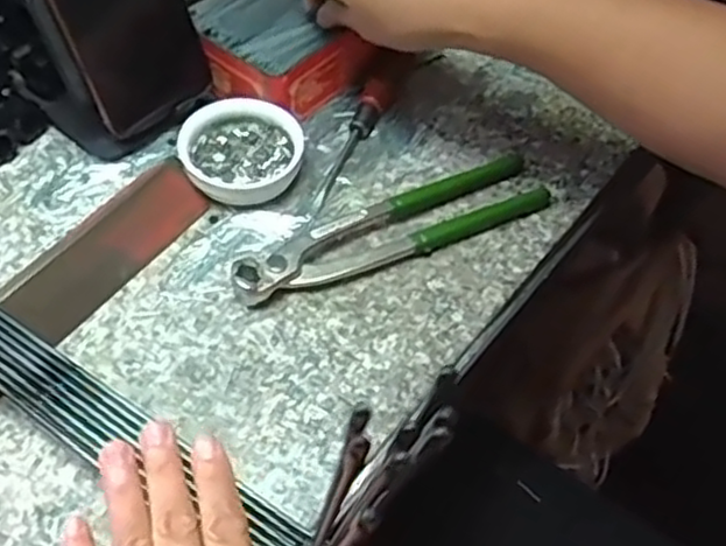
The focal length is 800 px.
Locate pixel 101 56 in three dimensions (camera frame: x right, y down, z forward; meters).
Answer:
(-0.252, -0.209, 0.786)

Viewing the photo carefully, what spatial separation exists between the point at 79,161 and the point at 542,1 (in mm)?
292

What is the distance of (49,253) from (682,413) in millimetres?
835

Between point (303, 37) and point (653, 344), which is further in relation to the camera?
point (653, 344)

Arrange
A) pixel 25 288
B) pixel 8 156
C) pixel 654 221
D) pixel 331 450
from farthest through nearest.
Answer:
pixel 654 221, pixel 8 156, pixel 25 288, pixel 331 450

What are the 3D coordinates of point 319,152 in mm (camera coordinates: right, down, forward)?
(-28, -78, 521)

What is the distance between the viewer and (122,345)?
0.43m

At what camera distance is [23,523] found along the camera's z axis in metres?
0.37

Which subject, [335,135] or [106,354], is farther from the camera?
[335,135]

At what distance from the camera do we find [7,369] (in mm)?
387

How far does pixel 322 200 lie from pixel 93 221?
134mm

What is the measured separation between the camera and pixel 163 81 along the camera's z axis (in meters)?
0.79

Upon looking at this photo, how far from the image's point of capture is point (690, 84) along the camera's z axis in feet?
1.29

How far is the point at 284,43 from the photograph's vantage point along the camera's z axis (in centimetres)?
53.0

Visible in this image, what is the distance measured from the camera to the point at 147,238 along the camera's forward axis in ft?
1.57

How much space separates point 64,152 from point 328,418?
0.811 ft

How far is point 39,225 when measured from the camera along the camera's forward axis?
0.47 metres

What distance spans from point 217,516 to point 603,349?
769 mm

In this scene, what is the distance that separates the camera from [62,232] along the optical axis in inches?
18.51

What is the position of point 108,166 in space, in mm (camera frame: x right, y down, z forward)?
(-157, -66, 500)

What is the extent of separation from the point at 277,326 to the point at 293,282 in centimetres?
2.6

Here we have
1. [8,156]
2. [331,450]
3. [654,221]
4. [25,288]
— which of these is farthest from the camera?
[654,221]
